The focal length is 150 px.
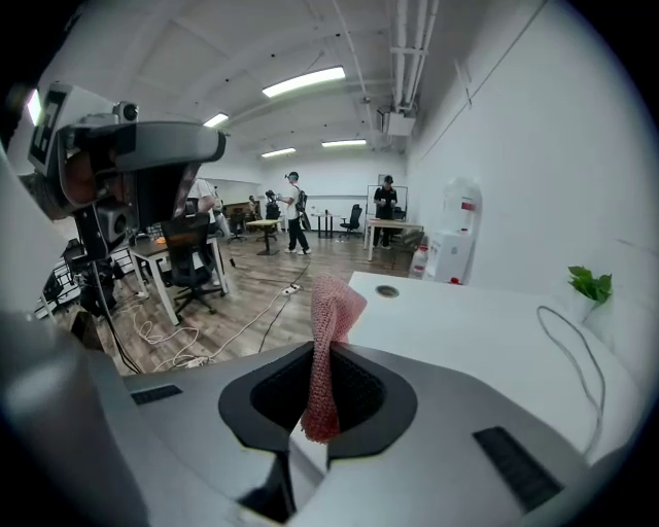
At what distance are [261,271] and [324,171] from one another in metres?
4.511

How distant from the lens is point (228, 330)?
1218mm

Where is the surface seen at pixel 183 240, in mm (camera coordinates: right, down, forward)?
(-1308, -226, 1120)

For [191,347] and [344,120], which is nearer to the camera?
[191,347]

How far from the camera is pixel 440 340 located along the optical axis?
24.6 centimetres

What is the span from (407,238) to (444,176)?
4.021ft

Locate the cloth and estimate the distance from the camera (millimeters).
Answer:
(333,309), 113 millimeters

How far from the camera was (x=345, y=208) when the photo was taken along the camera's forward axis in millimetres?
5404

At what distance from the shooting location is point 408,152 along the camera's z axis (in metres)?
3.832

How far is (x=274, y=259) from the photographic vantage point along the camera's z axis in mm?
3016

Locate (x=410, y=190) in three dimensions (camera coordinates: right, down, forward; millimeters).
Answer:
(2264, -2018, 3716)

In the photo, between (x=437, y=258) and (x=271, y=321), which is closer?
(x=437, y=258)

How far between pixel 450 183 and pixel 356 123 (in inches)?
154.16

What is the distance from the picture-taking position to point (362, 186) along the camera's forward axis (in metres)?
4.966

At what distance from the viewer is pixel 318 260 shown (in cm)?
303.0

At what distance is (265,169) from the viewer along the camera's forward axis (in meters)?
5.749

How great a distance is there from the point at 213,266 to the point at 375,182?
520.0 centimetres

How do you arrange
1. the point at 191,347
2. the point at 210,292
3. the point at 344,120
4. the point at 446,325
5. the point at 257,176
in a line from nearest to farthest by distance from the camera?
the point at 446,325, the point at 191,347, the point at 210,292, the point at 344,120, the point at 257,176
